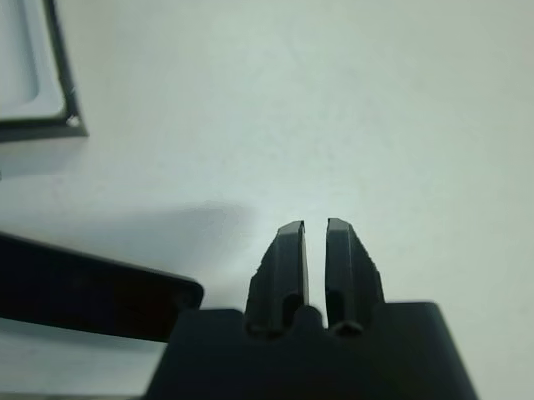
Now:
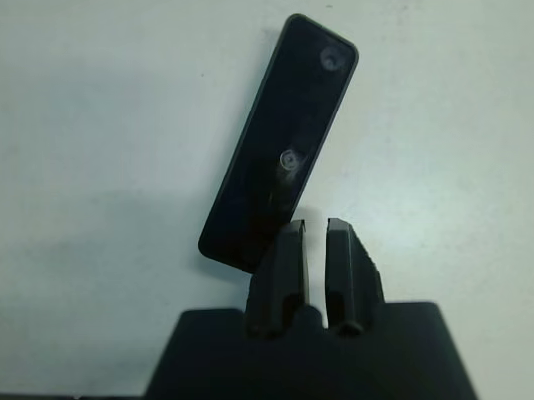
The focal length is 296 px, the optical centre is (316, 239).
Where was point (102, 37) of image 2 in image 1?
out of view
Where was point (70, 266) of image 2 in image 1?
out of view
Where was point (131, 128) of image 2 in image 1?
out of view
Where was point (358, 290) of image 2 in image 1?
on the gripper
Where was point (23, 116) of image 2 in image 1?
out of view
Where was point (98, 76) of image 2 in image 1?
out of view
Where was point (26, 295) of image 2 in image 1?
out of view
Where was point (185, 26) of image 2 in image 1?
out of view
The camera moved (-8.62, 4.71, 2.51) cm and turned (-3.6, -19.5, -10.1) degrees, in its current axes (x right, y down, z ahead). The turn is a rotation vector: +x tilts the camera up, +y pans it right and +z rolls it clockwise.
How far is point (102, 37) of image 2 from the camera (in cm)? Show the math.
Same point in image 1: out of view, so can't triangulate
Depth by eye: about 10.4 cm
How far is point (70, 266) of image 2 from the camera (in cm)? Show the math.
Same point in image 1: out of view, so can't triangulate
Depth by eye: about 11.7 cm
